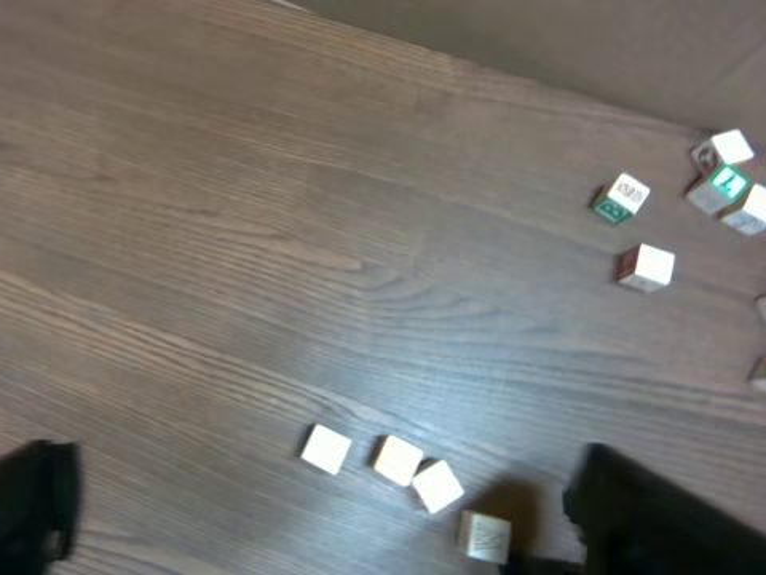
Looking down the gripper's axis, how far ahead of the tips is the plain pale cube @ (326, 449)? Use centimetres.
Looks like 24.0cm.
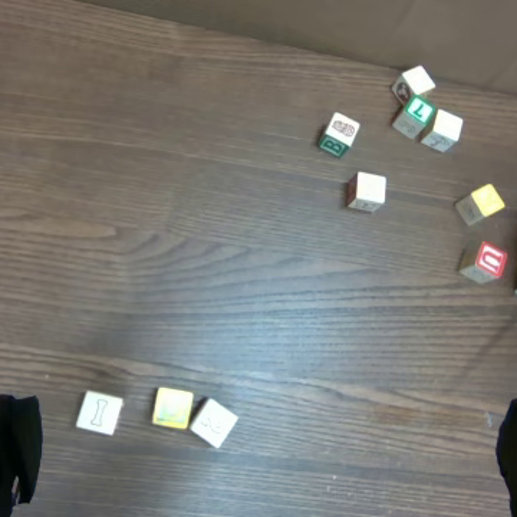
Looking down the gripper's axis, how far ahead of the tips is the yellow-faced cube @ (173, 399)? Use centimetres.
Looks like 22.8cm.
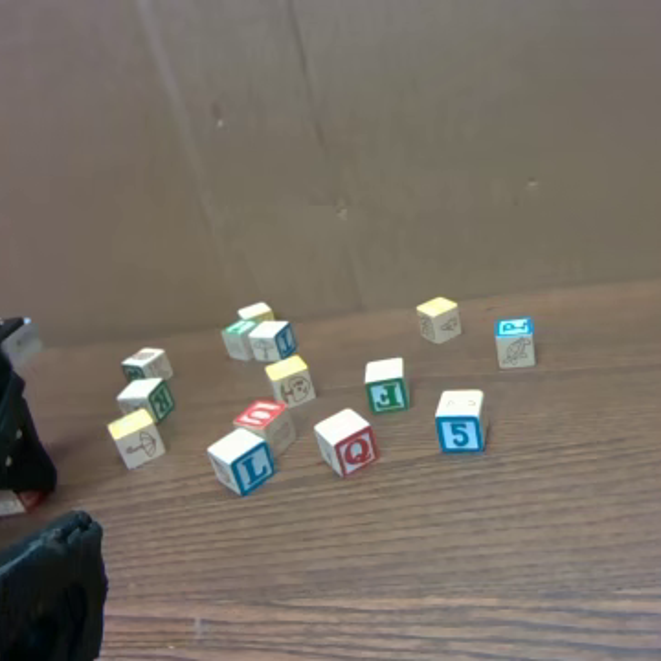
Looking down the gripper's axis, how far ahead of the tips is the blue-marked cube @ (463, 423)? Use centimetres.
Looks like 26.1cm.
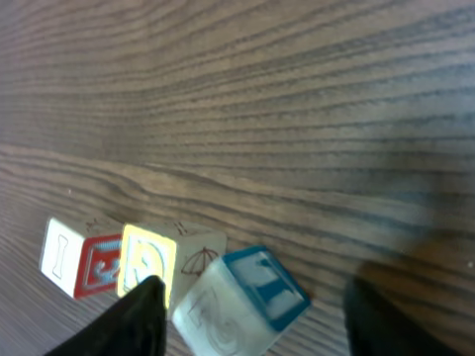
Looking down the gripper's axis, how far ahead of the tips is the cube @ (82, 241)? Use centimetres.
Looks like 4.5cm.
